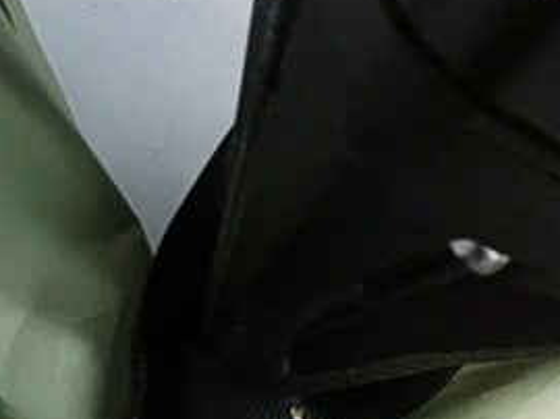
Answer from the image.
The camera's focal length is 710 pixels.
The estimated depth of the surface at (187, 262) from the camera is 4.0 inches.
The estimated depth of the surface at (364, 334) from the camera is 3.2 inches.
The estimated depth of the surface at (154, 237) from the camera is 7.0 inches.
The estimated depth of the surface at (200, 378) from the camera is 3.8 inches.
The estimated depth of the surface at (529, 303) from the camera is 2.9 inches.
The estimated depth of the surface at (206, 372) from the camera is 3.8 inches.
